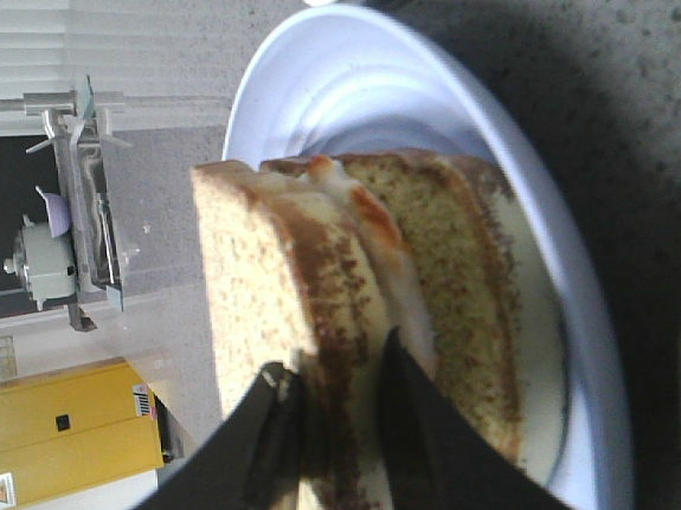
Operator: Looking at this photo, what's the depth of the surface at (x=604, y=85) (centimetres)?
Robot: The camera sees the surface at (x=604, y=85) at a depth of 12.8 centimetres.
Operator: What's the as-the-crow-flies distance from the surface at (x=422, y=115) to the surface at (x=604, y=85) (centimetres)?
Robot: A string stretched from the surface at (x=422, y=115) to the surface at (x=604, y=85) would measure 6.1 centimetres.
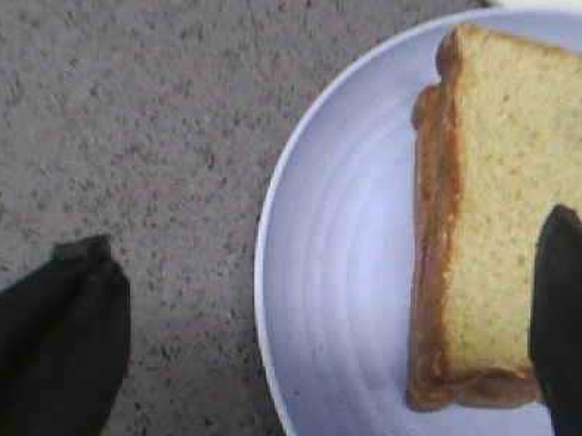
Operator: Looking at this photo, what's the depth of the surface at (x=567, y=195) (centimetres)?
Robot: The camera sees the surface at (x=567, y=195) at a depth of 20.9 centimetres.
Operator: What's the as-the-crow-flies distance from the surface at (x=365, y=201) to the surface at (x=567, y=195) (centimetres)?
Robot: A string stretched from the surface at (x=365, y=201) to the surface at (x=567, y=195) would measure 7.8 centimetres.
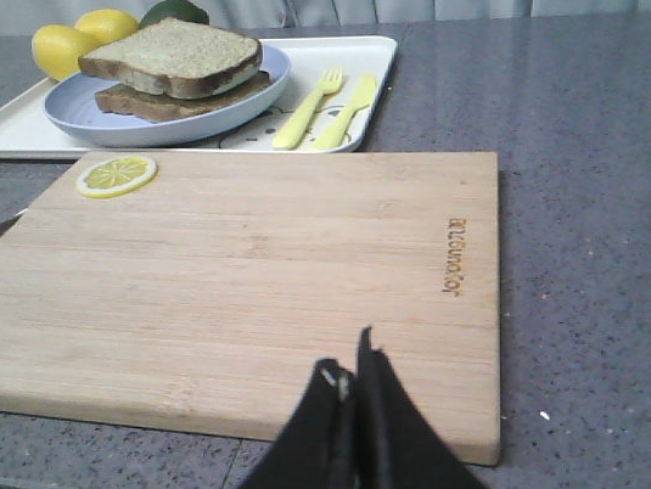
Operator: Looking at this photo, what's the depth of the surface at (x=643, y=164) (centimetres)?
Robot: The camera sees the surface at (x=643, y=164) at a depth of 42.3 centimetres.
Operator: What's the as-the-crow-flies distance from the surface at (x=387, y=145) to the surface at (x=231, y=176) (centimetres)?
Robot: A string stretched from the surface at (x=387, y=145) to the surface at (x=231, y=176) would measure 13.3 centimetres.
